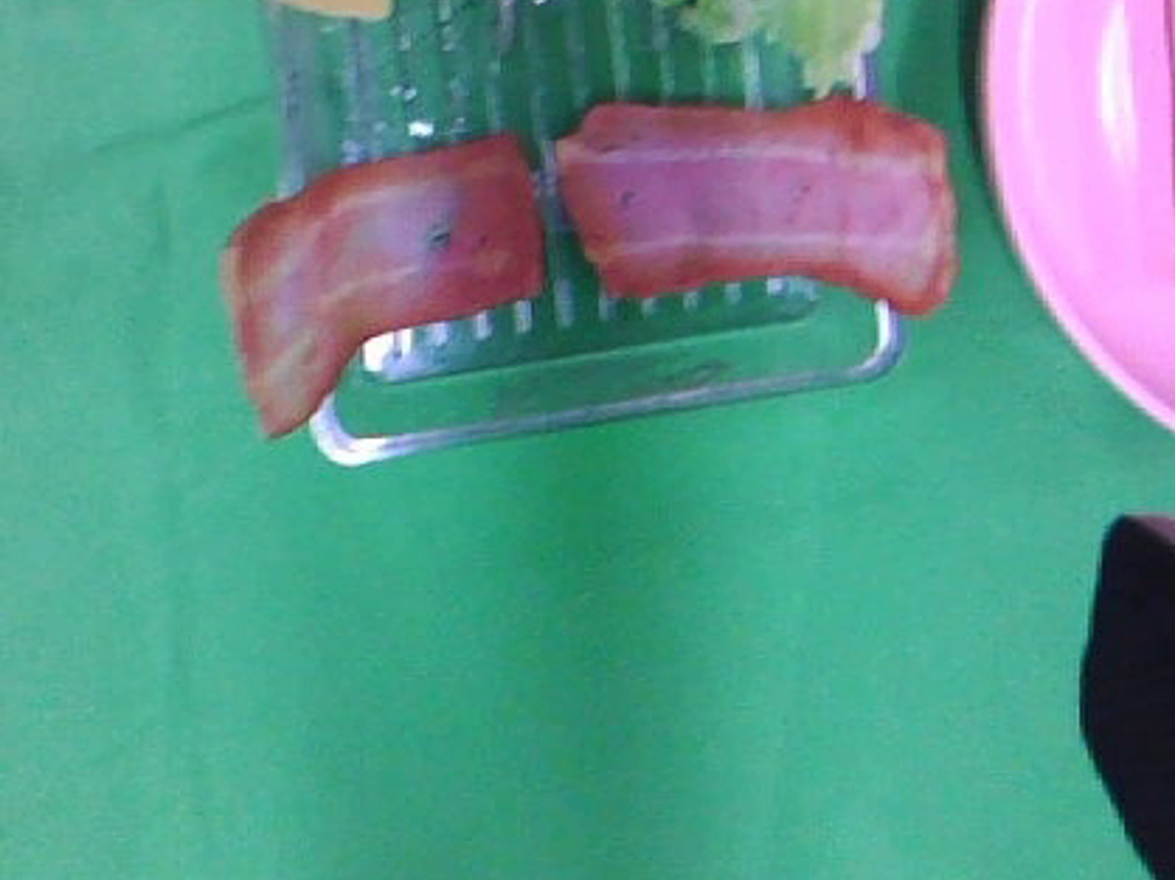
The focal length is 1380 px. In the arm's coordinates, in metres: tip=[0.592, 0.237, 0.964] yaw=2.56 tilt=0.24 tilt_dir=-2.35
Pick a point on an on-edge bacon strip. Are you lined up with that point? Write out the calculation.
On-edge bacon strip: at (417, 237)
Where the gripper would land: (473, 263)
Gap right in the image ≈ -0.015 m
Gap up in the image ≈ 0.006 m
Image right, in the arm's axes = (cos(yaw), sin(yaw)) = (cos(2.56), sin(2.56)) = (-0.836, 0.549)
Image up, in the arm's axes = (-sin(yaw), cos(yaw)) = (-0.549, -0.836)
Move = gap right × image right + gap up × image up = -0.015 × (-0.836, 0.549) + 0.006 × (-0.549, -0.836) = (0.009, -0.013) m
Target = tip + move = (0.592, 0.237) + (0.009, -0.013) = (0.601, 0.224) m
Distance to move = √(0.009² + (-0.013)²) = 0.016 m
Lined up (within 0.02 m)? 0.016 < 0.02, so yes
